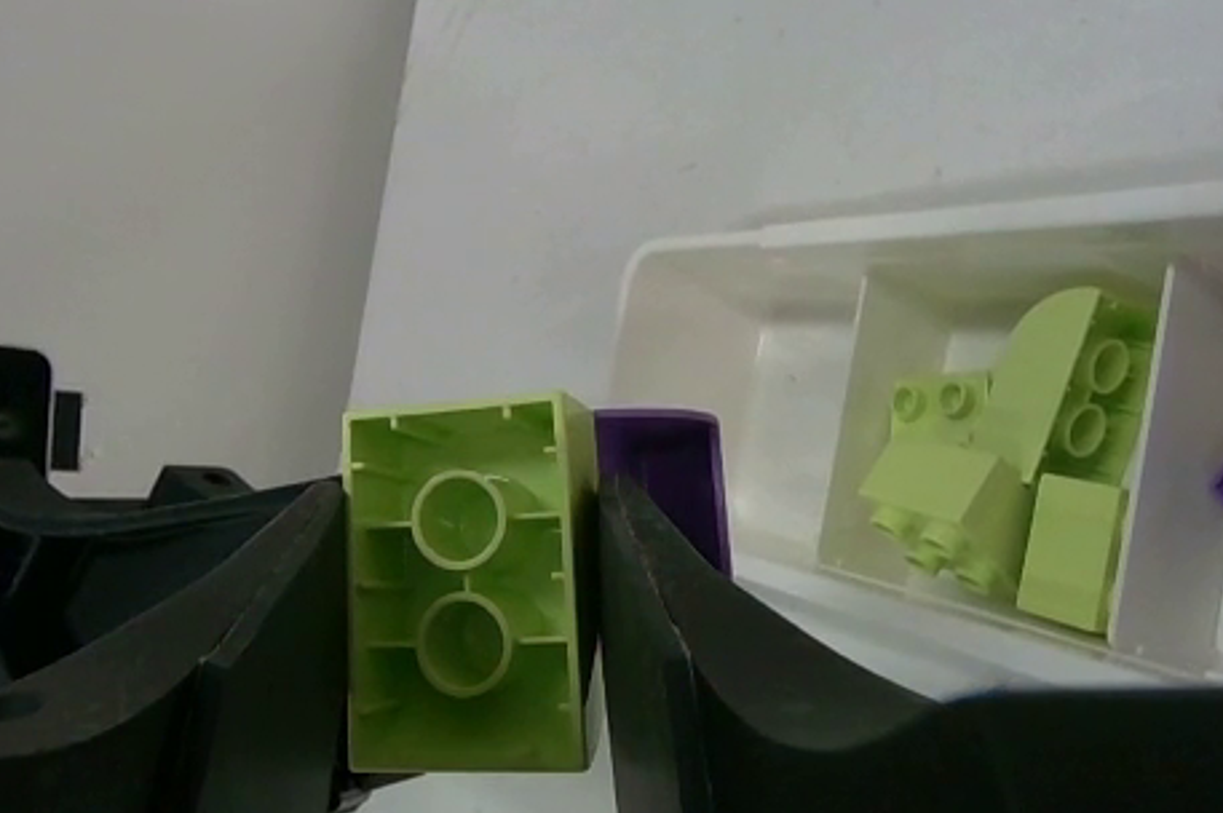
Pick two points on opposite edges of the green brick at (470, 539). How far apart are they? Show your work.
Real size ≈ 4.5 cm
Endpoints: (468, 406), (474, 770)
Size in the image = √((474 − 468)² + (770 − 406)²) = 364 px
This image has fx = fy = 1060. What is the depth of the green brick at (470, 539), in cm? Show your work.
Distance from the camera = focal length × real size / size in the image = 1060 × 4.5 / 364 = 13.1 cm
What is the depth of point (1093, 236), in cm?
21.9
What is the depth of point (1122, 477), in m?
0.249
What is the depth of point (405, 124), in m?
0.809
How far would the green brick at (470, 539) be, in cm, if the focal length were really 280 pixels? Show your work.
Distance from the camera = focal length × real size / size in the image = 280 × 4.5 / 364 = 3.5 cm
